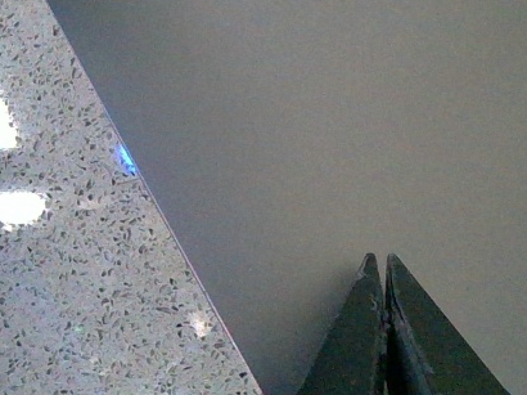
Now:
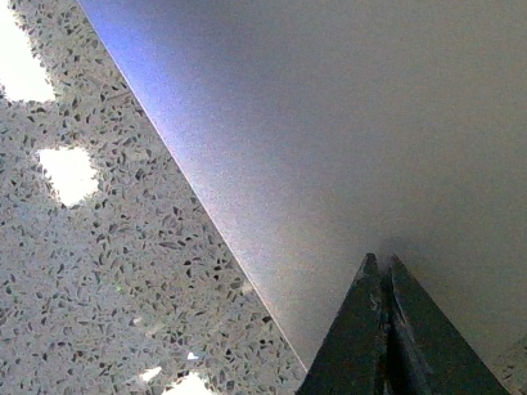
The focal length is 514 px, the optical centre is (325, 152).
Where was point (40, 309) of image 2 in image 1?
[47, 361]
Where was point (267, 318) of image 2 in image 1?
[244, 373]
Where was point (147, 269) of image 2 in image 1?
[144, 329]
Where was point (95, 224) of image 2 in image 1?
[101, 289]
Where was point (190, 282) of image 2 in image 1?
[181, 341]
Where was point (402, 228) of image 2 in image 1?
hidden
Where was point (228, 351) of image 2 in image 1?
out of view
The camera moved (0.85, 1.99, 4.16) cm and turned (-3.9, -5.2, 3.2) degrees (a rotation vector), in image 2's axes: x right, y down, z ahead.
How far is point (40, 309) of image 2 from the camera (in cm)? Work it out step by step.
Match in image 1: (47, 361)
Lens distortion: small
Corrected for the turn = (47, 361) rotated by (3.9, 5.2, -3.2) degrees = (121, 326)
Disparity in x = 121 − 40 = 81 px
Pixels from centre = 121 − 325 = -204 px
Depth = (focal length × move right − pixels from centre × move ahead) / disparity = (514 × 0.85 − (-204) × 4.16) / 81 = (436.9 − (-848.64)) / 81 = 1285.54 / 81 = 15.9 cm
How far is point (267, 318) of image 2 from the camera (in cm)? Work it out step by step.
Match in image 1: (244, 373)
Lens distortion: small
Corrected for the turn = (244, 373) rotated by (3.9, 5.2, -3.2) degrees = (304, 334)
Disparity in x = 304 − 267 = 37 px
Pixels from centre = 304 − 325 = -21 px
Depth = (focal length × move right − pixels from centre × move ahead) / disparity = (514 × 0.85 − (-21) × 4.16) / 37 = (436.9 − (-87.36)) / 37 = 524.26 / 37 = 14.2 cm
